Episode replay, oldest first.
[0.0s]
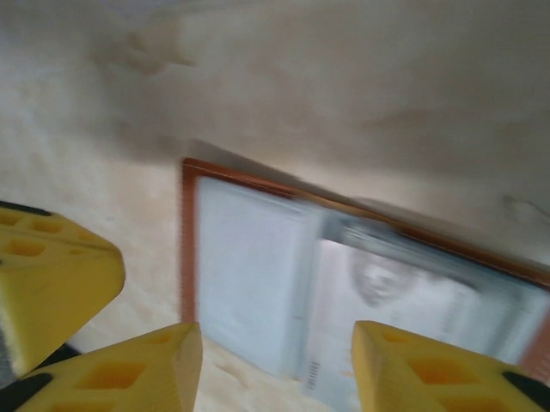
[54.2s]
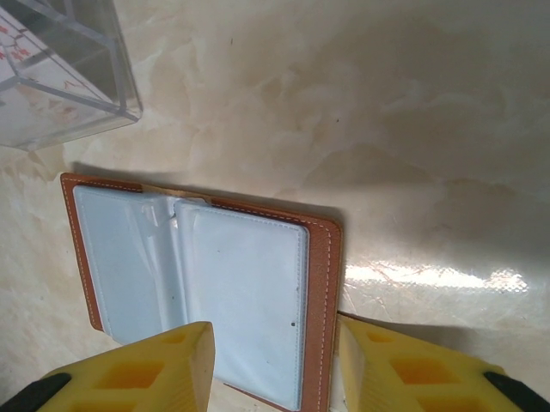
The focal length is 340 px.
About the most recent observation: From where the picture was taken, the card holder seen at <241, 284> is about 14.8 cm away.
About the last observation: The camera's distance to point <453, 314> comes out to 11.6 cm.
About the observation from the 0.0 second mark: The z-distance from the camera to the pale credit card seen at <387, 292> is 12.2 cm.
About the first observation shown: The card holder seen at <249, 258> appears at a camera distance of 15.6 cm.
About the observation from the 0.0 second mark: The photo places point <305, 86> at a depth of 12.3 cm.
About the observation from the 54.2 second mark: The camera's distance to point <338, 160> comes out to 11.8 cm.
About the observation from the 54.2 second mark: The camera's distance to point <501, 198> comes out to 9.9 cm.
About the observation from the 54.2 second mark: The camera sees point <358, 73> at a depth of 10.6 cm.
